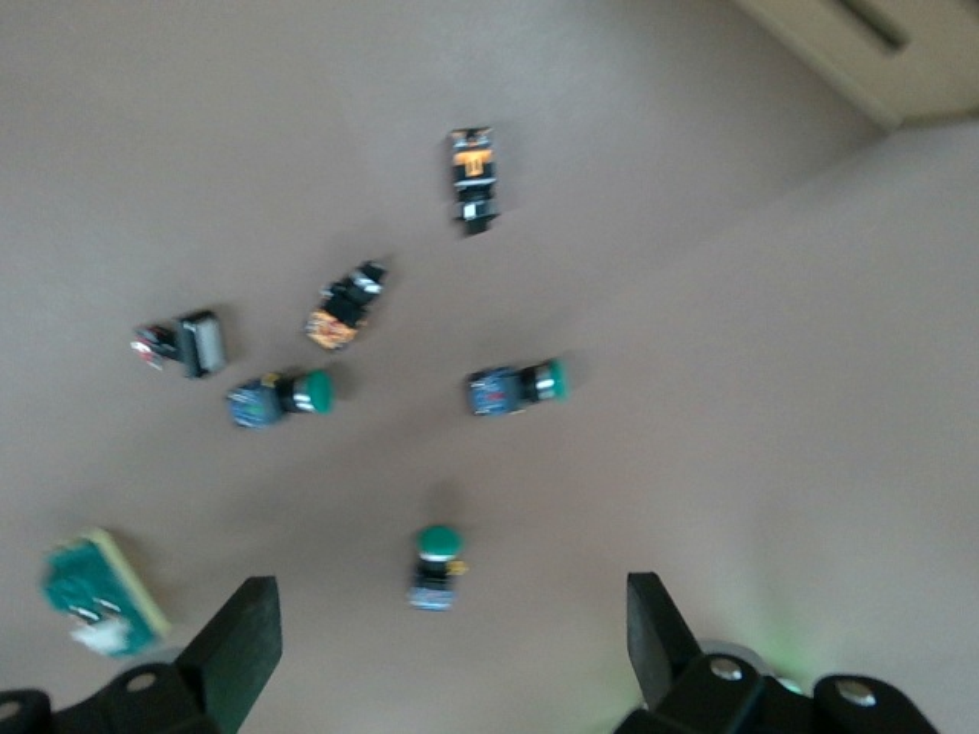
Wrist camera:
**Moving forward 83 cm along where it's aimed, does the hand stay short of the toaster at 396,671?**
There isn't a toaster in this view.

**how much left or right till im lined up with the green push button at 435,561**
3.9 cm left.

